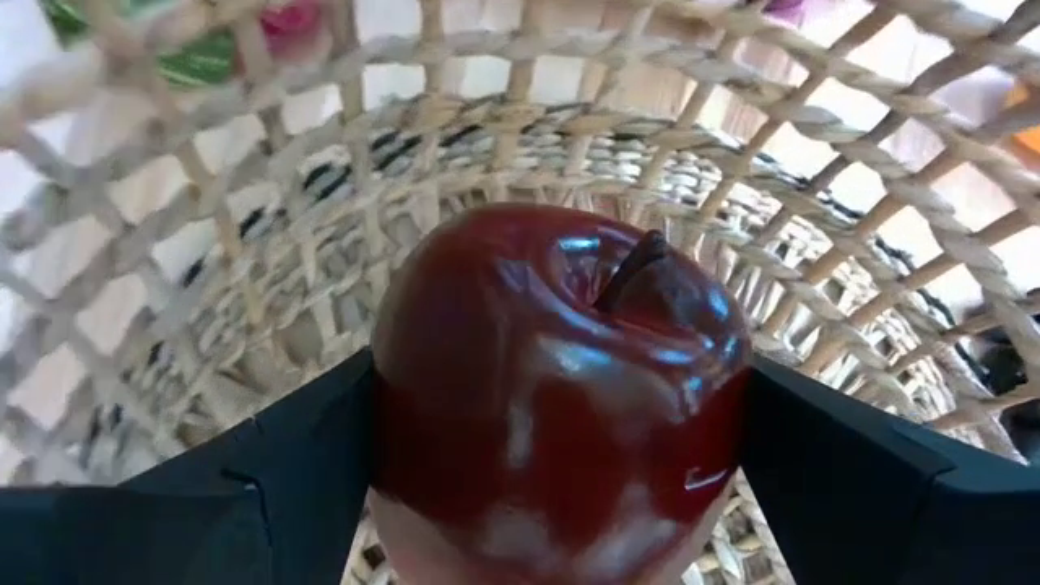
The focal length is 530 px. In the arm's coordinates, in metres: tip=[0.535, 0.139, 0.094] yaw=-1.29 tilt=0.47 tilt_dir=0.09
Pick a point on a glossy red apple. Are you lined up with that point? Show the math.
Glossy red apple: pixel (561, 390)
Spot straight below the gripper: (568, 382)
Gap right in the picture ≈ -0.007 m
Gap up in the picture ≈ 0.001 m
Picture right, in the arm's axes = (cos(yaw), sin(yaw)) = (cos(-1.29), sin(-1.29)) = (0.277, -0.961)
Picture up, in the arm's axes = (-sin(yaw), cos(yaw)) = (0.961, 0.277)
Move = gap right · picture right + gap up · picture up = -0.007 · (0.277, -0.961) + 0.001 · (0.961, 0.277) = (-0.001, 0.007) m
New position = tip + move = (0.535, 0.139) + (-0.001, 0.007) = (0.534, 0.146) m
Length of the move = √((-0.001)² + 0.007²) = 0.007 m
Lined up (within 0.02 m)? 0.007 < 0.02, so yes
